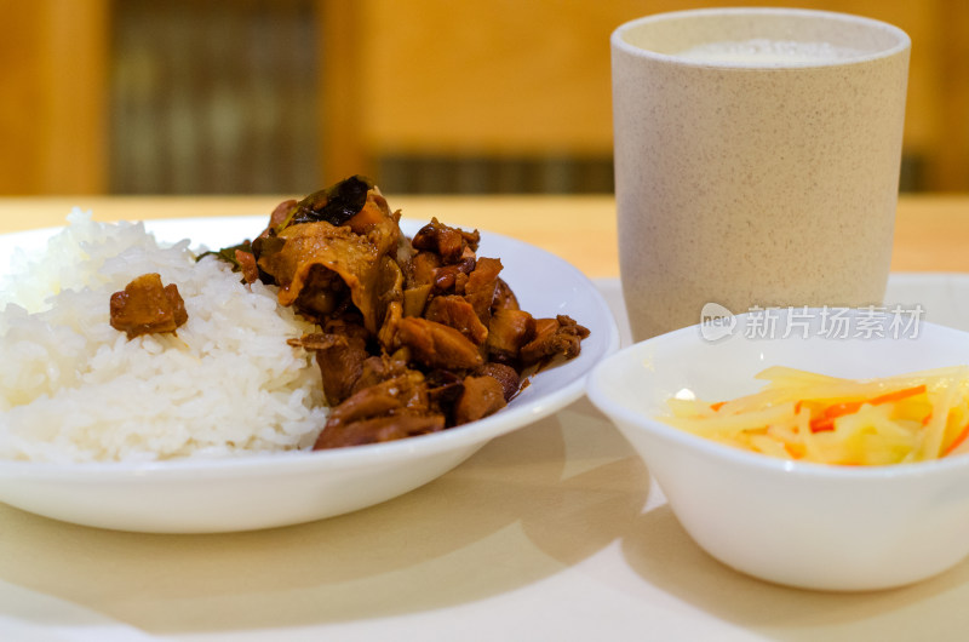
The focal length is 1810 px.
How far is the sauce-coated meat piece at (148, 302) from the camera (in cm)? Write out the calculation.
Edge pixels: (109, 313), (187, 314)
Physical size ~ 2.0 cm
Apparent size = sqrt((187 - 109)**2 + (314 - 313)**2) = 78 px
Depth = focal length * physical size / apparent size = 1810 * 2.0 / 78 = 46.4 cm
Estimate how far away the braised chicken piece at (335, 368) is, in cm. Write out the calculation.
Edge pixels: (291, 339), (335, 406)
Physical size ~ 2.1 cm
Apparent size = sqrt((335 - 291)**2 + (406 - 339)**2) = 80 px
Depth = focal length * physical size / apparent size = 1810 * 2.1 / 80 = 47.5 cm
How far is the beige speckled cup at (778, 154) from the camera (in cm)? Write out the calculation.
Edge pixels: (742, 8), (742, 313)
Physical size ~ 8.5 cm
Apparent size = 313 - 8 = 305 px
Depth = focal length * physical size / apparent size = 1810 * 8.5 / 305 = 50.4 cm
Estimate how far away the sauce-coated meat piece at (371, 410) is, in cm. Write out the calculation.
Edge pixels: (314, 446), (444, 417)
Physical size ~ 3.3 cm
Apparent size = sqrt((444 - 314)**2 + (446 - 417)**2) = 133 px
Depth = focal length * physical size / apparent size = 1810 * 3.3 / 133 = 44.9 cm
